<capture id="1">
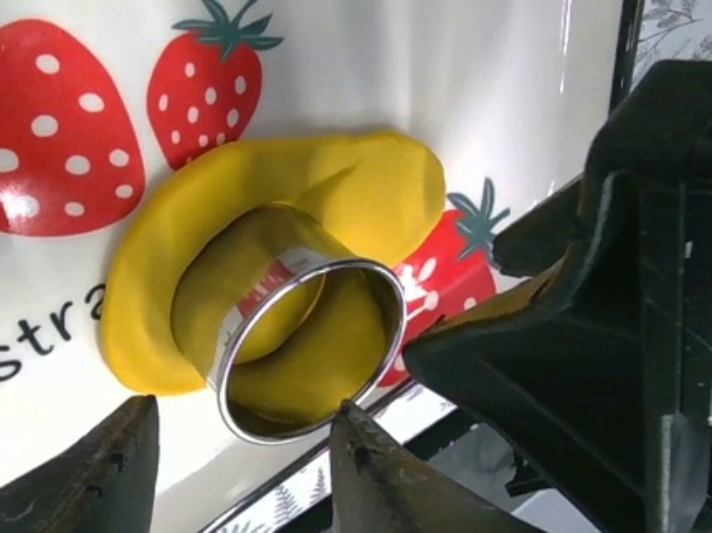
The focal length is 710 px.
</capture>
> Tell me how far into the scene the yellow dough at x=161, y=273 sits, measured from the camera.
7.3 in
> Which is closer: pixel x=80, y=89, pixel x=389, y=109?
Pixel x=80, y=89
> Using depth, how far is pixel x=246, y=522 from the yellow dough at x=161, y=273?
5.5 in
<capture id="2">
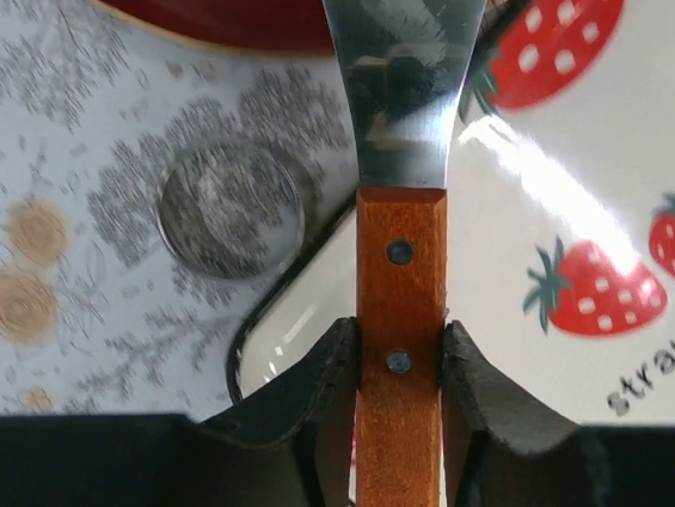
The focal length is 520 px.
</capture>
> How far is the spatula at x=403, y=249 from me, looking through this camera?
5.0 in
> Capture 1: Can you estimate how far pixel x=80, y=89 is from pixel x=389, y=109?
3.8 in
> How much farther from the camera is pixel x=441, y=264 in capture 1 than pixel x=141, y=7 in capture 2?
2.3 in
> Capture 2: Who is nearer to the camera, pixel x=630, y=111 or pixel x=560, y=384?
Pixel x=630, y=111
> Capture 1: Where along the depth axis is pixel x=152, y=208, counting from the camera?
6.9 in
